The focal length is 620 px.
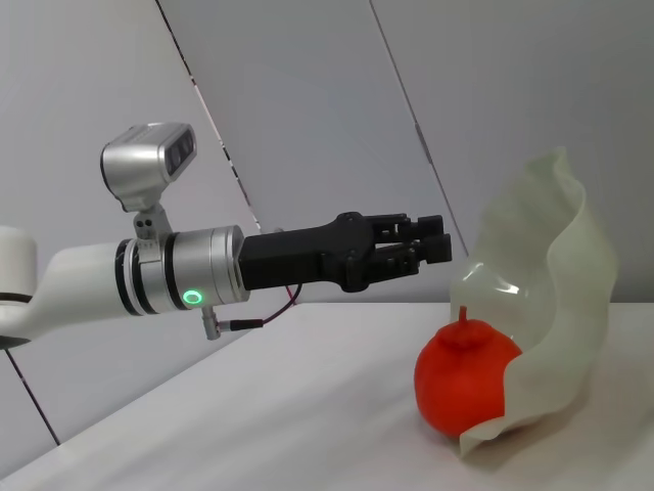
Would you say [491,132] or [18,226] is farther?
[18,226]

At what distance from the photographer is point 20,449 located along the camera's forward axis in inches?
31.12

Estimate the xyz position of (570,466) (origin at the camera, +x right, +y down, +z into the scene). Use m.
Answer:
(0.141, 0.131, 0.373)

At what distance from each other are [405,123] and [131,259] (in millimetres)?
363

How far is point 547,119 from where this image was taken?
1.835 feet

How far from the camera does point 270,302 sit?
101.0cm

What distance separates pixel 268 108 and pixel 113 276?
1.554 ft

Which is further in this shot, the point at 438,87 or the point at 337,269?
the point at 438,87

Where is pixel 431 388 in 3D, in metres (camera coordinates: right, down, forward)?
(0.070, 0.100, 0.441)

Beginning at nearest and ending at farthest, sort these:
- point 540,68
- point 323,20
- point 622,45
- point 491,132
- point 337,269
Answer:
1. point 337,269
2. point 622,45
3. point 540,68
4. point 491,132
5. point 323,20

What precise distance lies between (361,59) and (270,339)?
1.353 ft

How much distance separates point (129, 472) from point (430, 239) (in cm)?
40.9

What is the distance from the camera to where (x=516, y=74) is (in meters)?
0.563

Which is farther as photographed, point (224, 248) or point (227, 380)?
point (227, 380)

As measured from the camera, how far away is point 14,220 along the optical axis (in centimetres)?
78.8

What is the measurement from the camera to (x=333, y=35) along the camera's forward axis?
2.330 feet

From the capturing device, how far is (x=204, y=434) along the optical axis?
65.2cm

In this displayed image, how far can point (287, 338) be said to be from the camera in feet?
2.832

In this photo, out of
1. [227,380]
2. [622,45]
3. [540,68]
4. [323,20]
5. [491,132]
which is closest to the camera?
[622,45]

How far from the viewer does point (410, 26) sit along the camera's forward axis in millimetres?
626

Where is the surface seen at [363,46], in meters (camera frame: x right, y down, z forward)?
(0.032, -0.221, 0.685)

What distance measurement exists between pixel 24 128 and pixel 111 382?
13.96 inches

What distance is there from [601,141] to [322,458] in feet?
1.159
